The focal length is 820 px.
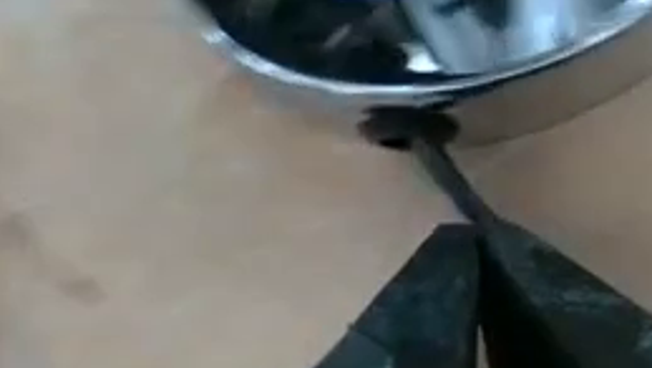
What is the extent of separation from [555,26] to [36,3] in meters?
0.101

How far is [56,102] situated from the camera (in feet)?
0.489

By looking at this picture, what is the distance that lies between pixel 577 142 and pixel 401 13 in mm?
31

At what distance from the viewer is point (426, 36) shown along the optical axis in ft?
0.349

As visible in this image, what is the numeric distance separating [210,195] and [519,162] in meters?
0.049

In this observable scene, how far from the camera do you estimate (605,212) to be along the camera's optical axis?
0.109 meters

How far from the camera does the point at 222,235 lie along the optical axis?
12.9 cm

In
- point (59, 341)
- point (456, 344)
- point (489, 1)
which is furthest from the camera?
point (59, 341)

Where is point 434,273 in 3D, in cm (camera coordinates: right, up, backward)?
(1.2, -0.9, -8.7)

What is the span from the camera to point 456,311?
0.254 feet

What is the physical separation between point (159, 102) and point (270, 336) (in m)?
0.045

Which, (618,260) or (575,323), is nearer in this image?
(575,323)

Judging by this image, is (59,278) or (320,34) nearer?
(320,34)

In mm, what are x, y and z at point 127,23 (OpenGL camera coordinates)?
(-35, 29, -148)

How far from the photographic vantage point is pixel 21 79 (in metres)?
0.153

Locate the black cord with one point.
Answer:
(444, 167)

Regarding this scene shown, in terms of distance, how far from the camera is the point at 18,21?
15.8cm

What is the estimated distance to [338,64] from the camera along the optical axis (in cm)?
11.1
